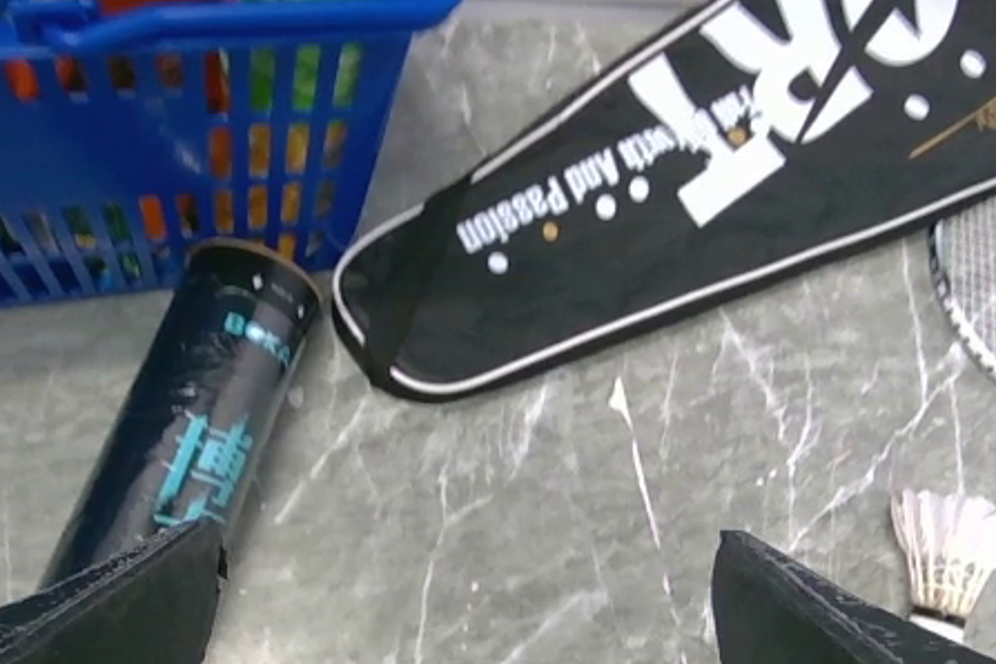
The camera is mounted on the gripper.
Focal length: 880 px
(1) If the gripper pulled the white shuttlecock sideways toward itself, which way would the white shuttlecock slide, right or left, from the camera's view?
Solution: left
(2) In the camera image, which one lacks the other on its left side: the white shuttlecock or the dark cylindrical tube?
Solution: the dark cylindrical tube
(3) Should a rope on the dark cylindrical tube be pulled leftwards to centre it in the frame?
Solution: no
